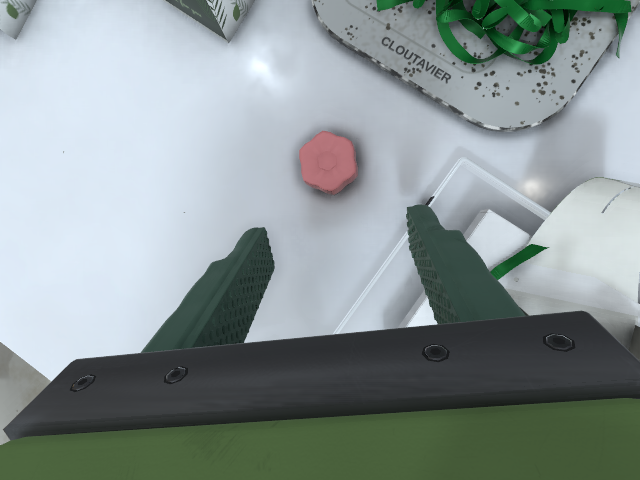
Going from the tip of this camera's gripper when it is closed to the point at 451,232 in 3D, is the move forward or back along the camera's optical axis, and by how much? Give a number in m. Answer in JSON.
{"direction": "back", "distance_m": 0.048}

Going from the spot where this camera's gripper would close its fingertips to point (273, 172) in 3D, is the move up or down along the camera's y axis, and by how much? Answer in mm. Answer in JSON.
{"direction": "up", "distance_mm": 43}

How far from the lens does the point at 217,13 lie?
8.41 inches

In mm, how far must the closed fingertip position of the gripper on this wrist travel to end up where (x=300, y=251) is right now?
54

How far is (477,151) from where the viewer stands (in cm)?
21.8

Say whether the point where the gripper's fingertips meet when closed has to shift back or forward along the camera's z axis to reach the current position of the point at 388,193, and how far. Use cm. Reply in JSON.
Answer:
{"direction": "forward", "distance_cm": 4.0}

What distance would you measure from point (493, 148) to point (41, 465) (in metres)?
0.235

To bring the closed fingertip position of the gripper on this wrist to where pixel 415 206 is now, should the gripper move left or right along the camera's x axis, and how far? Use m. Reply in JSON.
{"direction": "right", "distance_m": 0.036}

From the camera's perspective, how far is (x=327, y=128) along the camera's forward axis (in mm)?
229

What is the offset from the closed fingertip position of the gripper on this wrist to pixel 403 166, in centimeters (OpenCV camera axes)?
(4.2, -4.5, 3.8)

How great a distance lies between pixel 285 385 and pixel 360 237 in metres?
0.170

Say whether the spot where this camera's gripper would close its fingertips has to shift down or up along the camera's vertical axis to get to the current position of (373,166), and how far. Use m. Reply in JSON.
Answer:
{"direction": "up", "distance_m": 0.045}

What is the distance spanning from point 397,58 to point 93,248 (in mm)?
236

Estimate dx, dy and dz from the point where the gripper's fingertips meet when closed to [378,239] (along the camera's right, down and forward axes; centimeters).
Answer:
(2.8, 0.0, 4.2)

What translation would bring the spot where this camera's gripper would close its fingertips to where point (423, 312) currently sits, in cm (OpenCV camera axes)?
(4.8, 4.0, 1.4)

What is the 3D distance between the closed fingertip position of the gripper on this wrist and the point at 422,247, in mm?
55

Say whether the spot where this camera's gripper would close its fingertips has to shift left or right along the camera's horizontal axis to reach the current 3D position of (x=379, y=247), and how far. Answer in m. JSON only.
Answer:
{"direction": "right", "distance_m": 0.028}

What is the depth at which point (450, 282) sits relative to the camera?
0.107 m

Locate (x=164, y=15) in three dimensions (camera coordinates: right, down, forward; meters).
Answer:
(-0.103, -0.149, 0.240)

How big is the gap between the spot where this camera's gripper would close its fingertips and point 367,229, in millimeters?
48
